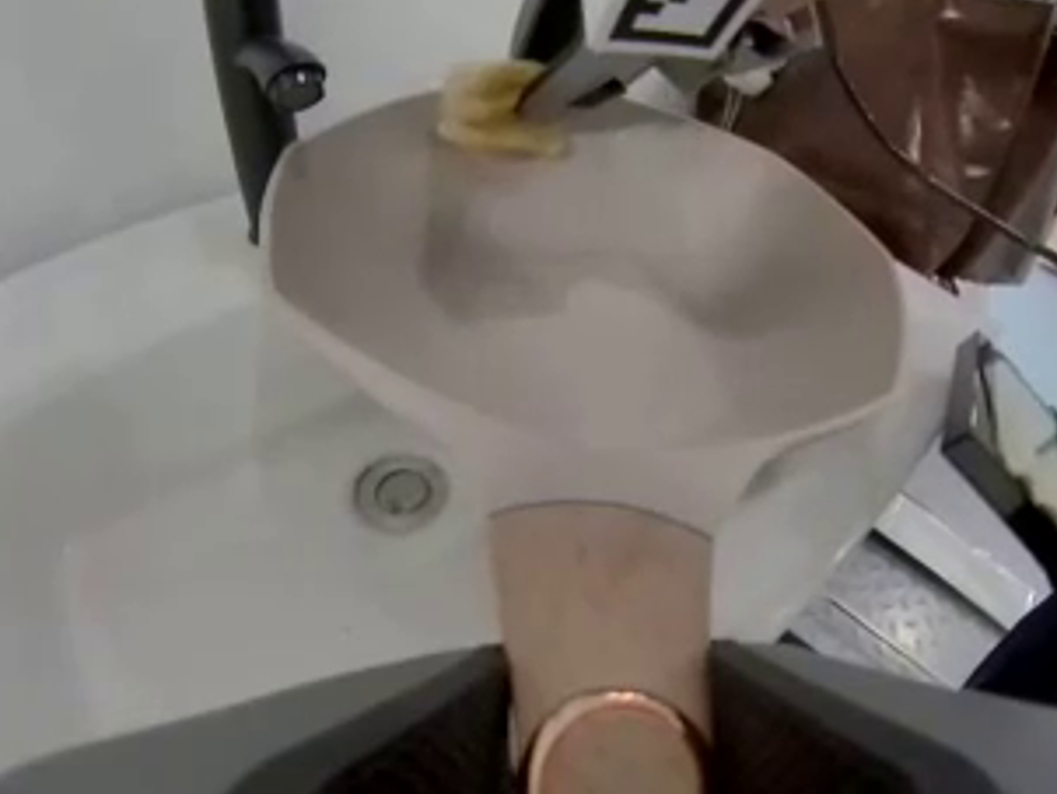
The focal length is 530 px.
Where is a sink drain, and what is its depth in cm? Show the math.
Location: (393, 494)
Edges: (351, 493), (446, 493)
Apparent span = 446 − 351 = 95 px
True span ≈ 6.1 cm
Depth = focal length × true span / apparent span = 530 × 6.1 / 95 = 34.0 cm
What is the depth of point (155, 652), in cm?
22.5
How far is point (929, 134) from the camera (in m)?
0.396
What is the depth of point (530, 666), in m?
0.090
